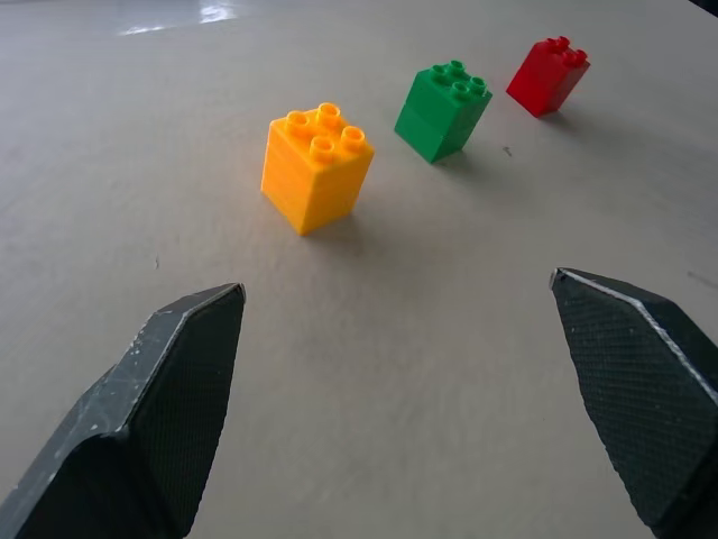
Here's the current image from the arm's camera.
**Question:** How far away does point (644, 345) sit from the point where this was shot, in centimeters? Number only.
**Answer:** 7.1

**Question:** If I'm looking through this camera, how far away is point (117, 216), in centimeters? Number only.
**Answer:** 15.6

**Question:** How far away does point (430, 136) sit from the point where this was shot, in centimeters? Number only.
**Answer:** 22.3

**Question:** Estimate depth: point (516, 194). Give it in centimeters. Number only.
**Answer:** 22.7

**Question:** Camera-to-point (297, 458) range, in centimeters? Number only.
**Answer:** 12.4

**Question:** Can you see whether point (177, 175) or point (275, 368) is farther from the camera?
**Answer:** point (177, 175)

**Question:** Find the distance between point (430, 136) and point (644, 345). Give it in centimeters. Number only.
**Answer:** 17.2

